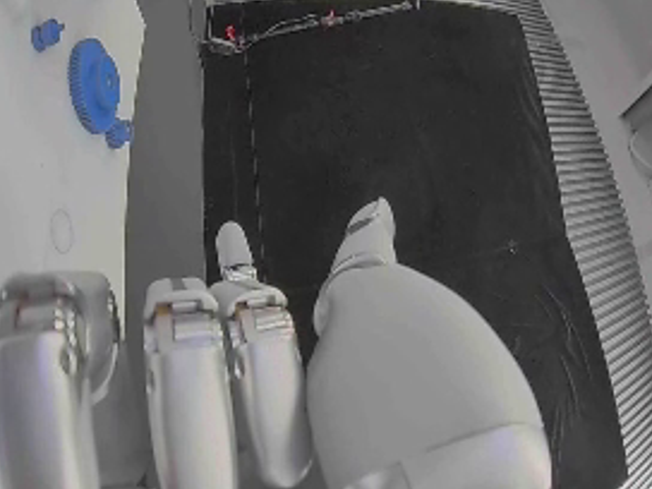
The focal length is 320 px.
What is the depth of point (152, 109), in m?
0.361
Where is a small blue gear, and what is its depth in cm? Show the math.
Location: (94, 82)
Edges: (93, 39), (93, 133)
Apparent size = 133 − 39 = 94 px
Physical size ≈ 6.0 cm
Depth = focal length × physical size ÷ apparent size = 320 × 6.0 ÷ 94 = 20.4 cm
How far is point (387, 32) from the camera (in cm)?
108.6
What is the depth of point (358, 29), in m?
1.066
